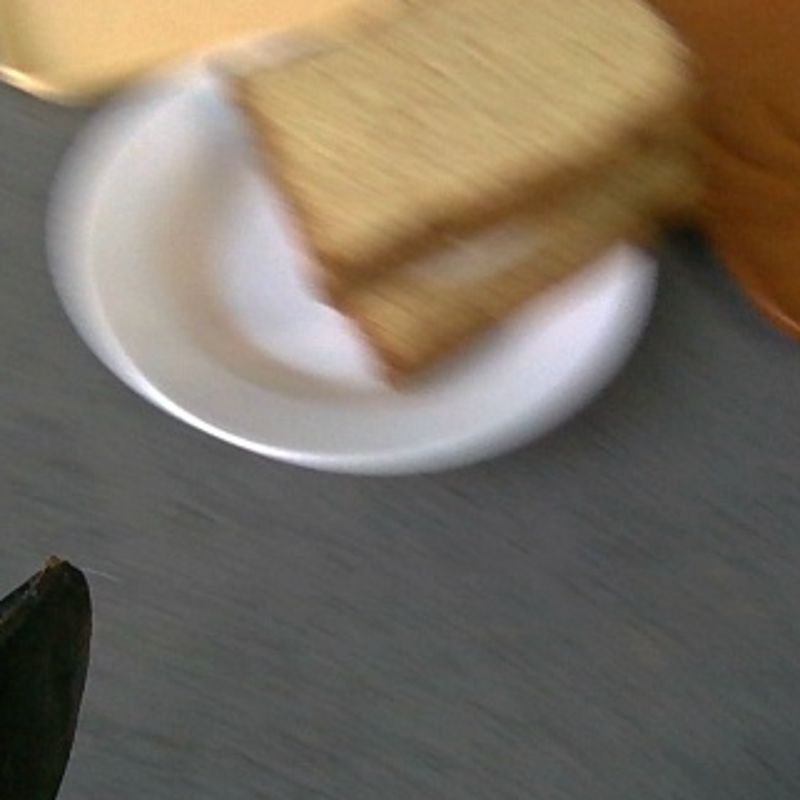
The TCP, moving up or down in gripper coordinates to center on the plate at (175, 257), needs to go 0.06 m down.
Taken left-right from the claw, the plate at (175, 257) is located 0.08 m left.
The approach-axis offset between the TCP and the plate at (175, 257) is 0.24 m.
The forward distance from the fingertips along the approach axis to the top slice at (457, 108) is 0.23 m.
